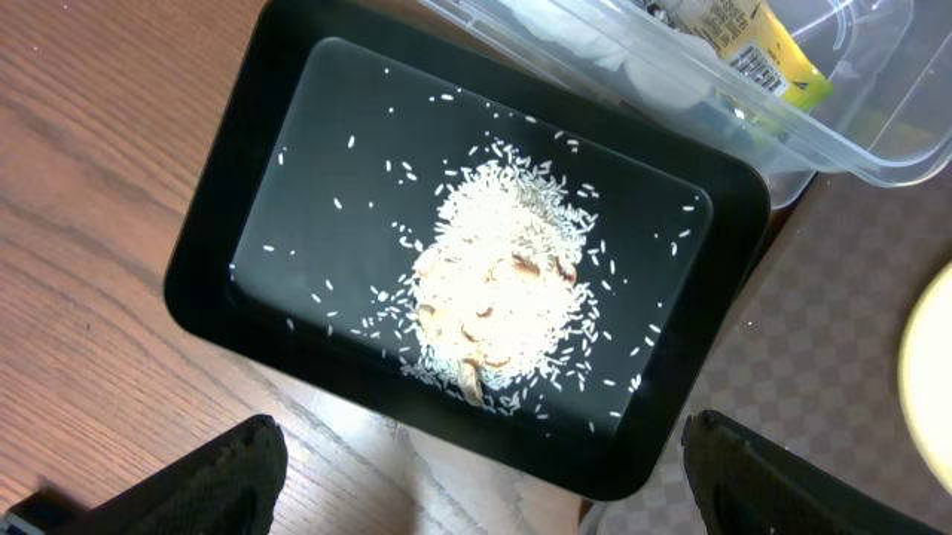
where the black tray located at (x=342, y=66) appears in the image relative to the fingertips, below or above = above
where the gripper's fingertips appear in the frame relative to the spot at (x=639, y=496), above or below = above
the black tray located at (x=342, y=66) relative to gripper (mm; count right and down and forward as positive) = (-78, -55, 227)
